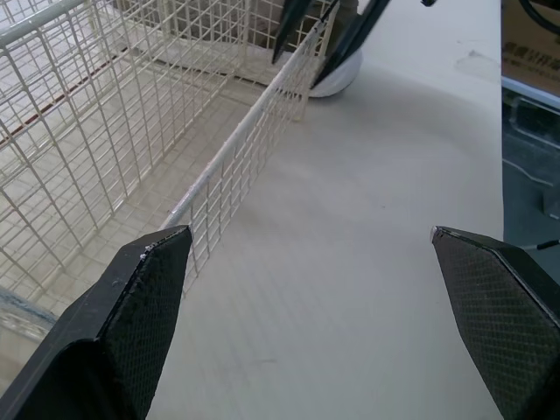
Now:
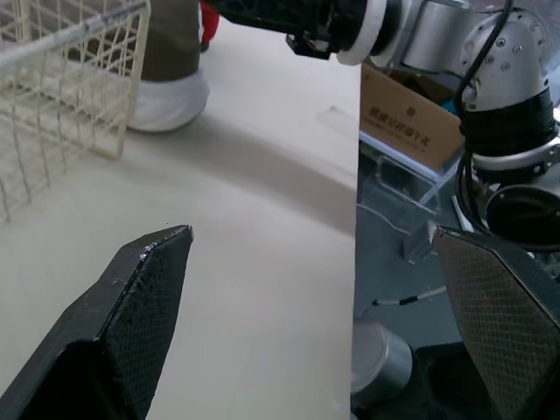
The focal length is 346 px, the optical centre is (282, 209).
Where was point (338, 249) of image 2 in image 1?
[488, 185]
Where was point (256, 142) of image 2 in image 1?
[405, 96]
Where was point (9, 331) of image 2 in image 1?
[270, 233]
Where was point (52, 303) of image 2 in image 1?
[288, 218]
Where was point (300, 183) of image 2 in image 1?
[448, 129]
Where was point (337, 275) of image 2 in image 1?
[489, 206]
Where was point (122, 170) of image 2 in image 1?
[309, 128]
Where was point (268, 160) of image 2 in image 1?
[417, 111]
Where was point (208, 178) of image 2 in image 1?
[371, 130]
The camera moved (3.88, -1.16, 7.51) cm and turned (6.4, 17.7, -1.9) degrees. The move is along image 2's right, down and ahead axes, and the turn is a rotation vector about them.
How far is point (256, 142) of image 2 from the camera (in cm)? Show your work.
Same point in image 1: (405, 96)
Lens distortion: small
Without the rotation = (405, 96) rotated by (-6.4, -17.7, 1.9) degrees = (294, 145)
Disparity in x = 294 - 256 = 38 px
Pixels from centre = 294 - 282 = 12 px
Depth = (focal length * move right - pixels from centre * move ahead) / disparity = (346 * 3.88 - 12 * 7.51) / 38 = (1342.48 - 90.12) / 38 = 1252.36 / 38 = 33.0 cm
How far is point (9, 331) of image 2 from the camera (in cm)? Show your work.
Same point in image 1: (270, 233)
Lens distortion: small
Without the rotation = (270, 233) rotated by (-6.4, -17.7, 1.9) degrees = (156, 273)
Disparity in x = 156 - 9 = 147 px
Pixels from centre = 156 - 282 = -126 px
Depth = (focal length * move right - pixels from centre * move ahead) / disparity = (346 * 3.88 - (-126) * 7.51) / 147 = (1342.48 - (-946.26)) / 147 = 2288.74 / 147 = 15.6 cm
